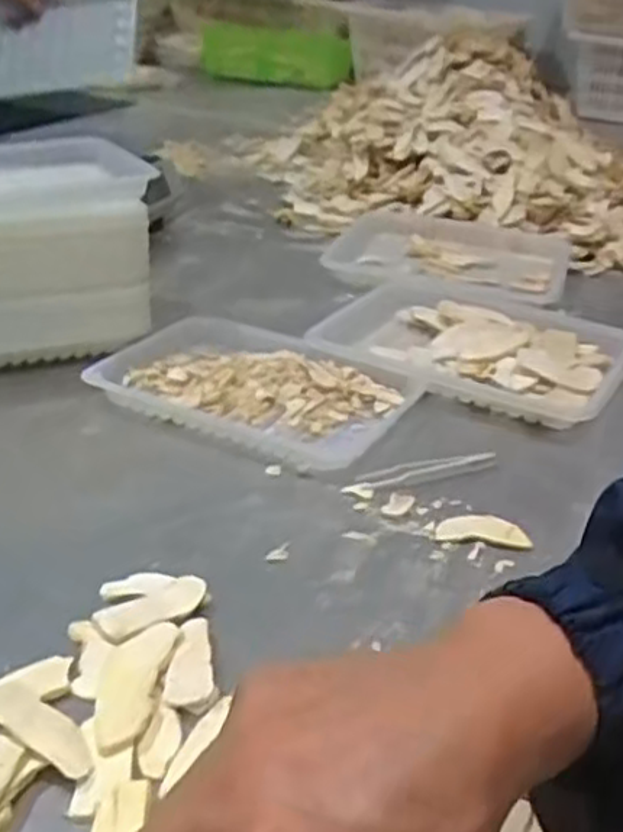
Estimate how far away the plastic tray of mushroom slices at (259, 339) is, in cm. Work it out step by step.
Opposite edges: (82, 373), (423, 393)
Actual size ≈ 27.5 cm
Size in pixels = √((423 - 82)² + (393 - 373)²) = 342 px
Focal length ≈ 890 px
Distance = focal length × actual size / size in pixels = 890 × 27.5 / 342 = 71.6 cm
